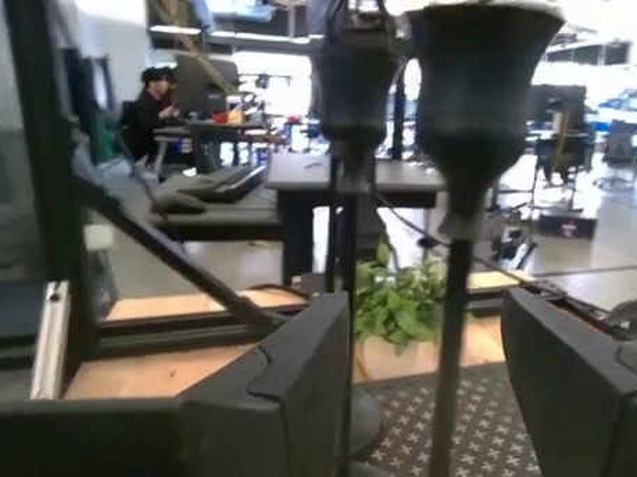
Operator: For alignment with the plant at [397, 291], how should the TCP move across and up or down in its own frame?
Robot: right 0.1 cm, then down 18.2 cm
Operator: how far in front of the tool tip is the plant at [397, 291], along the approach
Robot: 34.5 cm
